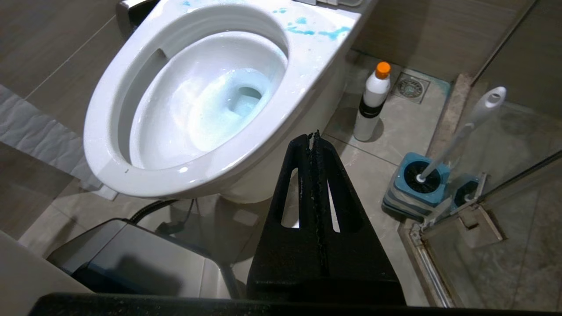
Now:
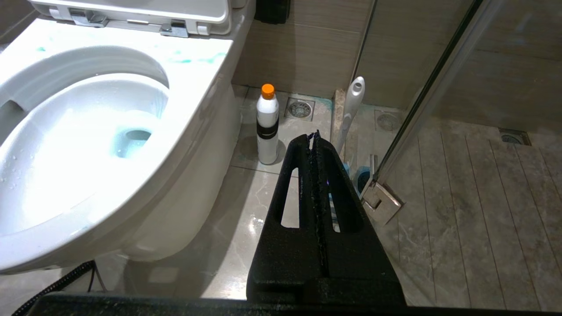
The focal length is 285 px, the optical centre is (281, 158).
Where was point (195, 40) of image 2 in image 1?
[322, 9]
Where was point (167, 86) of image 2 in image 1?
[285, 53]
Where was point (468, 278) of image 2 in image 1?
out of view
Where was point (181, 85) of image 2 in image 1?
[300, 58]
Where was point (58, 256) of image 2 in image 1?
[180, 195]
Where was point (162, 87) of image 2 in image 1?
[280, 52]
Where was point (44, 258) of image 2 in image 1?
[171, 195]
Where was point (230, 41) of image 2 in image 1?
[357, 15]
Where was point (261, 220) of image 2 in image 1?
hidden
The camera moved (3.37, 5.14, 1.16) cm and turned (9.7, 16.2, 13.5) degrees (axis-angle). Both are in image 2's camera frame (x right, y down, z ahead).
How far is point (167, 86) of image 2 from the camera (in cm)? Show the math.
In image 1: (285, 53)
Lens distortion: small
Without the rotation = (285, 53) rotated by (-9.7, -16.2, -13.5) degrees = (185, 113)
Shift in y = 113 - 86 = 27 px
Pixels from centre = 113 - 158 = -45 px
Depth = (focal length * move down - pixels from centre * move ahead) / shift = (285 * 5.14 - (-45) * 1.16) / 27 = (1464.9 - (-52.2)) / 27 = 1517.1 / 27 = 56.2 cm
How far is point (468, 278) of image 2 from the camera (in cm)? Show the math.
In image 1: out of view, so can't triangulate
Estimated depth ~ 70.6 cm
